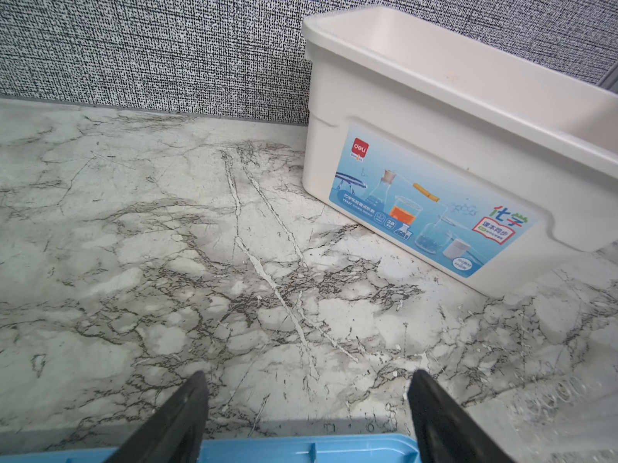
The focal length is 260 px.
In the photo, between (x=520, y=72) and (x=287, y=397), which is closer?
(x=287, y=397)

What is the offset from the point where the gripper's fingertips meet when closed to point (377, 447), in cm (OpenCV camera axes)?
(5.0, 9.2, 8.9)

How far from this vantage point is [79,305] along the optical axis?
0.686 ft

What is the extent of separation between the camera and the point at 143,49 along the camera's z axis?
0.388 metres

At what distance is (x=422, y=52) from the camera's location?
36.5 centimetres

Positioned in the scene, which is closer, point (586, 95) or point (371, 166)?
point (371, 166)

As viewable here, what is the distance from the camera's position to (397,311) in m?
0.267

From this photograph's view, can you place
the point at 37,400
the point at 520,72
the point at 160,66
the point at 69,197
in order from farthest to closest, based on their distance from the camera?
the point at 160,66 → the point at 520,72 → the point at 69,197 → the point at 37,400

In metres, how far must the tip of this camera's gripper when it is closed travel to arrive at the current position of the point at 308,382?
0.131

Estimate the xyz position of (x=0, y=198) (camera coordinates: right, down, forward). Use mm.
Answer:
(-304, -30, 255)

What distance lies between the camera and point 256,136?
41.3 cm

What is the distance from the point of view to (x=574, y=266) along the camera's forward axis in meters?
0.376

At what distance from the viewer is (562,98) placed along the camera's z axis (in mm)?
322

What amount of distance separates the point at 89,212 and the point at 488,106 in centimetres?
36.6

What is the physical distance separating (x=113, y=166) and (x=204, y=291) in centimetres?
20.1

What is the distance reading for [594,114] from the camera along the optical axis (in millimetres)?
313

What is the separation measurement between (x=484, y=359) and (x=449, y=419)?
0.779 feet

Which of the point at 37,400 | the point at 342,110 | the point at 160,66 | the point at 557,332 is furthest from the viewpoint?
the point at 160,66

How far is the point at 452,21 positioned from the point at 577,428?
21.59 inches

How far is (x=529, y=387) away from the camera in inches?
9.56

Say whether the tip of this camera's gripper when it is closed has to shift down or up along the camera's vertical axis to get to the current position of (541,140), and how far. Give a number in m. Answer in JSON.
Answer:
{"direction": "up", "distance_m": 0.111}

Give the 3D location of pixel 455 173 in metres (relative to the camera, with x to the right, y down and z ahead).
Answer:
(0.129, -0.047, 0.230)

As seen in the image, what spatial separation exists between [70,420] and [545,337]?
43.3cm

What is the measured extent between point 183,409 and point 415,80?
0.748ft

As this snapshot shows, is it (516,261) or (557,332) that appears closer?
(516,261)

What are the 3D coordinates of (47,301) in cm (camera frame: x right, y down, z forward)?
(-21.1, 5.3, 20.7)

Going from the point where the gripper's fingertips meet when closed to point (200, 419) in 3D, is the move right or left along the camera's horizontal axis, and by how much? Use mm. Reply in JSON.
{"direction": "left", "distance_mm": 36}
